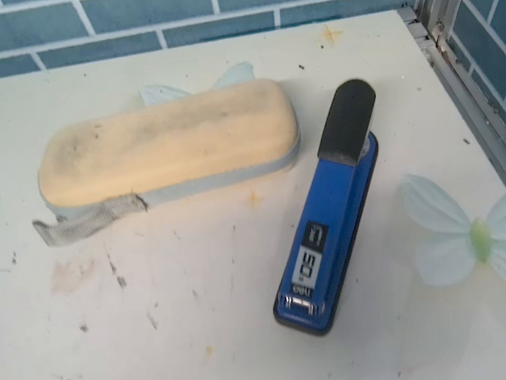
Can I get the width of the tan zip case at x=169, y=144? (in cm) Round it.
The tan zip case at x=169, y=144 measures 7 cm across.
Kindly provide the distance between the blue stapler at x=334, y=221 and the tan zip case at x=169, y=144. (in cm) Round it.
The 3D distance between the blue stapler at x=334, y=221 and the tan zip case at x=169, y=144 comes to 12 cm.
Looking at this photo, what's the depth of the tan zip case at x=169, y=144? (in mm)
The range from the camera to the tan zip case at x=169, y=144 is 266 mm.
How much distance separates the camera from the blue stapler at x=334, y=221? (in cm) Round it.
The depth of the blue stapler at x=334, y=221 is 23 cm.
